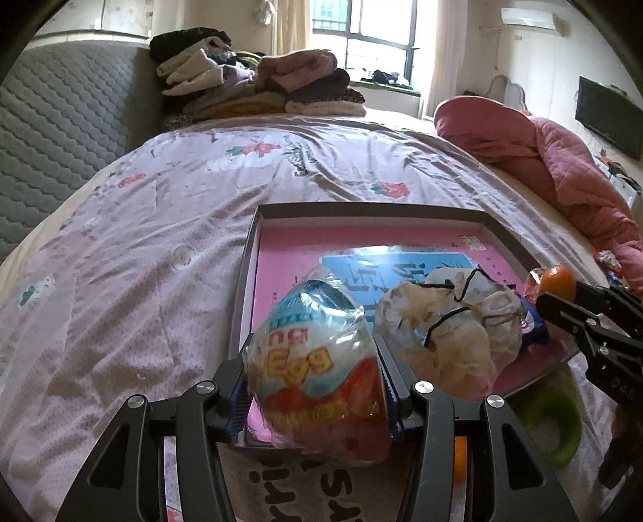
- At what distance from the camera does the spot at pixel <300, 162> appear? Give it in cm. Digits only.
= 41.6
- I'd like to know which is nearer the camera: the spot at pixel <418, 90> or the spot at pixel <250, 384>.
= spot at pixel <250, 384>
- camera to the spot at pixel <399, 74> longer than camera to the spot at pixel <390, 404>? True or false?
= true
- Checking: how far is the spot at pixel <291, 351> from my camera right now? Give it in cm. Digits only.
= 8.4
